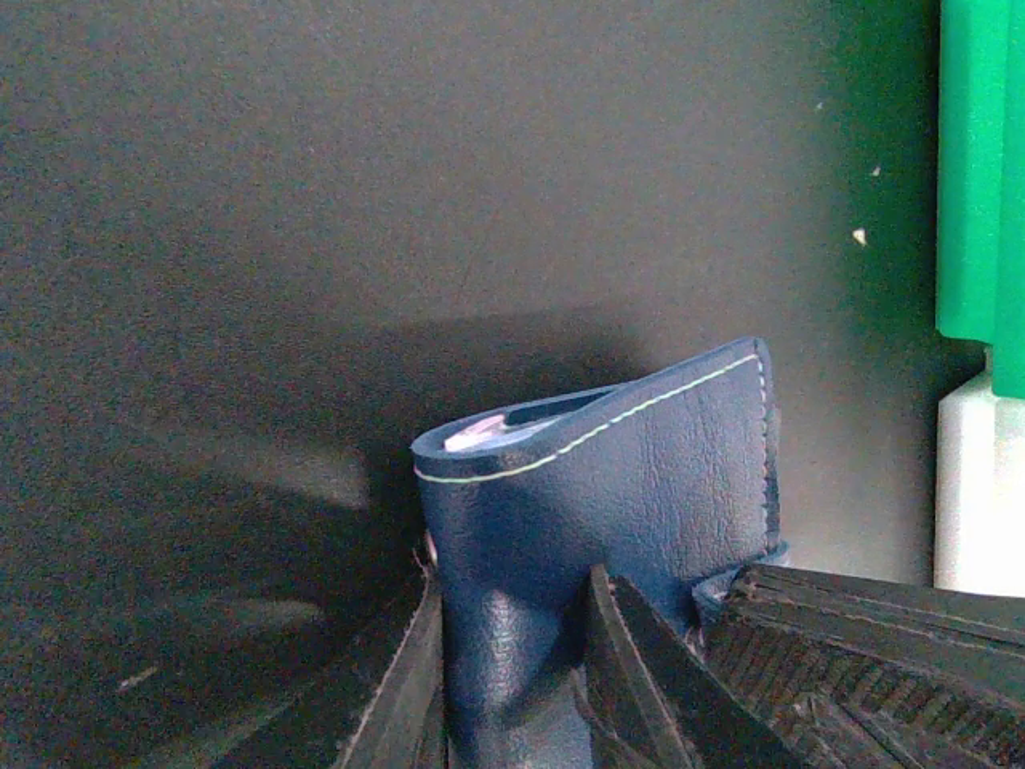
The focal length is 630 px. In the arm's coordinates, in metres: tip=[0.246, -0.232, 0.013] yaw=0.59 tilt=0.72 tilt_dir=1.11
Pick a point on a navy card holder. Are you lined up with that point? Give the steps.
Navy card holder: at (641, 465)
Spot straight below the gripper: (517, 606)
Error right in the picture ~ 0.014 m
Error up in the picture ~ 0.022 m
Picture right, in the arm's axes = (cos(yaw), sin(yaw)) = (cos(0.59), sin(0.59)) = (0.831, 0.556)
Picture up, in the arm's axes = (-sin(yaw), cos(yaw)) = (-0.556, 0.831)
Move = error right * picture right + error up * picture up = 0.014 * (0.831, 0.556) + 0.022 * (-0.556, 0.831) = (-0.001, 0.026) m
Goal = tip + move = (0.246, -0.232) + (-0.001, 0.026) = (0.245, -0.206) m
Length of the move = sqrt((-0.001)**2 + 0.026**2) = 0.026 m
Lined up (within 0.02 m)? 0.026 >= 0.02, so no
